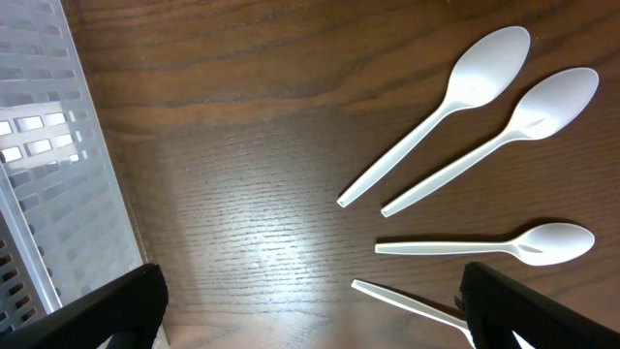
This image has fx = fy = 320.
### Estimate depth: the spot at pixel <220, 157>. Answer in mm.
237 mm.

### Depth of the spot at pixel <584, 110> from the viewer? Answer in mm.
211 mm.

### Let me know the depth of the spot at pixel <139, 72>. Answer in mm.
221 mm.

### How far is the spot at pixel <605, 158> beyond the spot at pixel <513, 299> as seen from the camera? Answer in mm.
148 mm.

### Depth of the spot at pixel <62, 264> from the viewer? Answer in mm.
182 mm.

